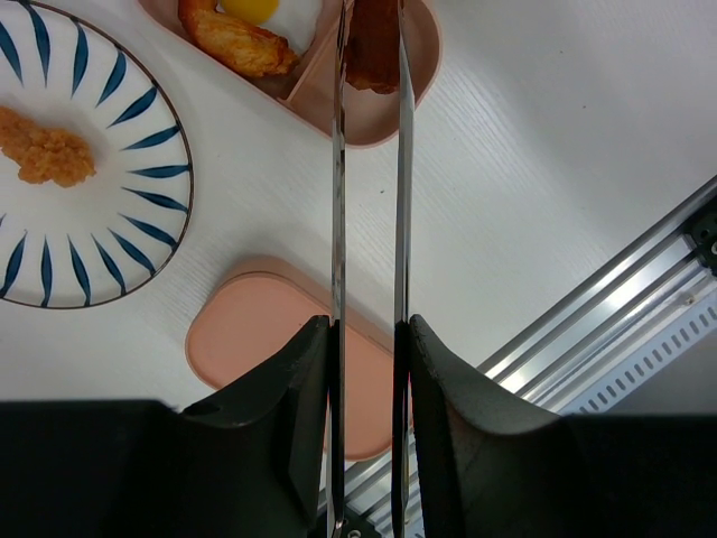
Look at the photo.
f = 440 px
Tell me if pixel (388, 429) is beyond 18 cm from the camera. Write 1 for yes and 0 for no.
1

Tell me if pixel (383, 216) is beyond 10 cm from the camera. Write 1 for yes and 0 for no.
1

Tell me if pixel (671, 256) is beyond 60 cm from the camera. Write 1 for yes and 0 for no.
0

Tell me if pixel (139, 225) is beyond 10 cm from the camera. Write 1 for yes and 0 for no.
1

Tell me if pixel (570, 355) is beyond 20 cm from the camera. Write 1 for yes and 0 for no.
1

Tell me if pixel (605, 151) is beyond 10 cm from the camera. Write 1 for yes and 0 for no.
1

